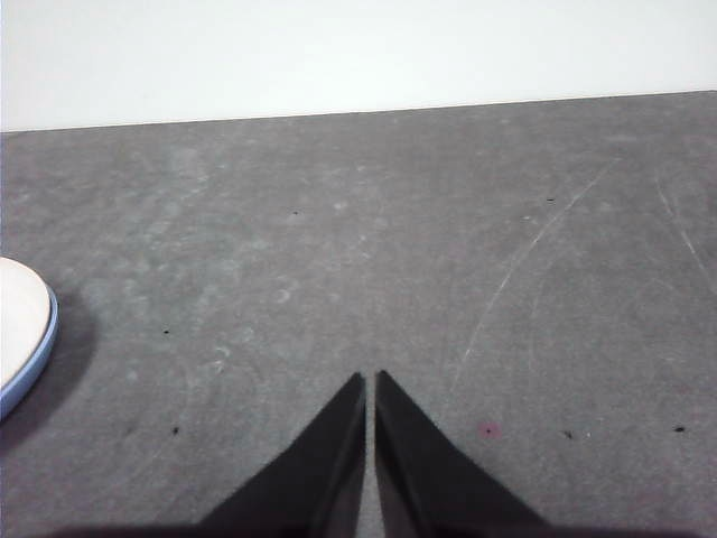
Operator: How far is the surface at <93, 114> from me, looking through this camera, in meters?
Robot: 0.685 m.
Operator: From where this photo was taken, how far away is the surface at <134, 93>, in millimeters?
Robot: 669 mm.
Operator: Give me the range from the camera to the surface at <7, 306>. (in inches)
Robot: 13.0 in.
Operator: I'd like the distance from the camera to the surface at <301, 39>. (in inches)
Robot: 24.9 in.
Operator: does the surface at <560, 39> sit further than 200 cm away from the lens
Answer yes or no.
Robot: No.
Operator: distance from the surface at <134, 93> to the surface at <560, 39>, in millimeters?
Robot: 550 mm.
